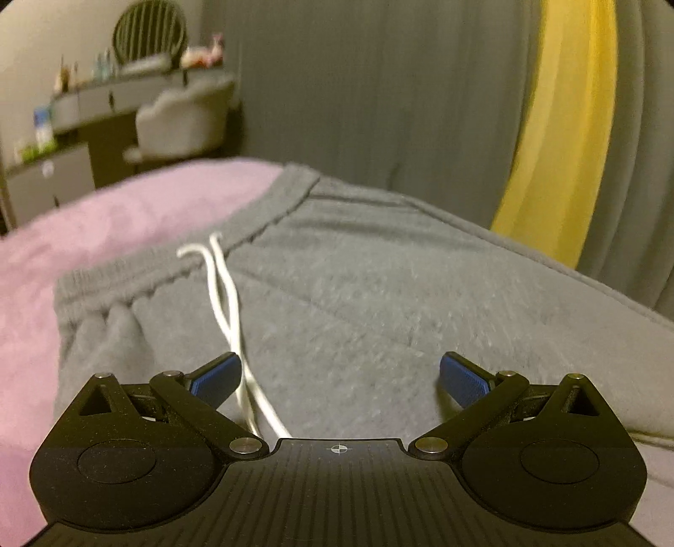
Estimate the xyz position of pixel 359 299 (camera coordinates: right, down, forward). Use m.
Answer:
(0.014, 0.014, 0.212)

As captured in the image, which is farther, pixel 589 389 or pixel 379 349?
pixel 379 349

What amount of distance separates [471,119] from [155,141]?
135.3cm

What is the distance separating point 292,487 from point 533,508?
0.05m

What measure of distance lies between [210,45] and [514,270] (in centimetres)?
210.1

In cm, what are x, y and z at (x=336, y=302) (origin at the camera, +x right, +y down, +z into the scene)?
(-0.1, 1.6, 20.9)

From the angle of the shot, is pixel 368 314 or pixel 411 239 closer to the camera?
pixel 368 314

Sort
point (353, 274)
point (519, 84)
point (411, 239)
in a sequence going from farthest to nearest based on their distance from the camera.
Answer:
1. point (519, 84)
2. point (411, 239)
3. point (353, 274)

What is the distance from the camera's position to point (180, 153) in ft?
4.25

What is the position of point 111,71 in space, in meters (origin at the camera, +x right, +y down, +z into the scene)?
(-1.629, -1.491, 1.427)

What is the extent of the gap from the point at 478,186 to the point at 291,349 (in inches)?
41.92

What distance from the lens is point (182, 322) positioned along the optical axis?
19.3cm

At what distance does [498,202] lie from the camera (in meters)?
0.99

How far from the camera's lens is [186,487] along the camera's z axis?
4.5 cm

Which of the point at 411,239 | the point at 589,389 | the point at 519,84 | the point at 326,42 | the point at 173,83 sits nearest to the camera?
the point at 589,389

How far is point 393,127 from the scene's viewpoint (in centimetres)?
110.8

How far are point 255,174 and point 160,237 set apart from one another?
22.3 cm

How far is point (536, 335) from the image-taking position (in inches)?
7.31

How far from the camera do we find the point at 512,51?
714 mm

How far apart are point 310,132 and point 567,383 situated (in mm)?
1455

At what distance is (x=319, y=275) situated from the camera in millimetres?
231

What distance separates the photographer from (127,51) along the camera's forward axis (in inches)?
57.22

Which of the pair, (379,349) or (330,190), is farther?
(330,190)
